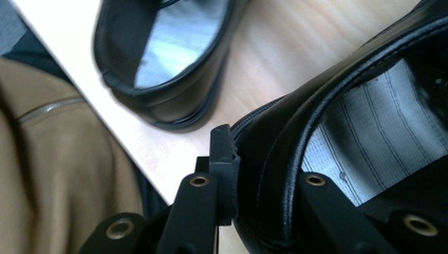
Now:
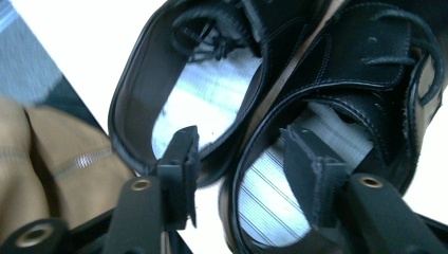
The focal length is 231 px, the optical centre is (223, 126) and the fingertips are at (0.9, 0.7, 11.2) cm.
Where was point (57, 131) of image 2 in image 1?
[22, 80]
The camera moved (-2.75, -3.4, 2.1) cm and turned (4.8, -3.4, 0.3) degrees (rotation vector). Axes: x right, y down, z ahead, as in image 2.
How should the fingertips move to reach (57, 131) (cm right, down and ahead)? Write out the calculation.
Same point in image 1: (22, 80)
Lens distortion: small
Without the rotation = (22, 80) rotated by (-4.8, 3.4, -0.3) degrees = (47, 102)
Shift in y = 102 − 131 = -29 px
Pixels from centre = 102 − 126 = -24 px
Depth = (focal length × move down − pixels from centre × move ahead) / shift = (231 × (-3.4) − (-24) × 2.1) / (-29) = (-785.4 − (-50.4)) / (-29) = -735 / (-29) = 25.3 cm
Right of the camera ≈ -18.4 cm
Down from the camera ≈ 0.6 cm
Offset = (right, down, depth) − fingertips = (-18.4, 0.6, 25.3) − (0.9, 0.7, 11.2) = (-19.3, -0.1, 14.1) cm
Would closing now pinch that exact spot? no
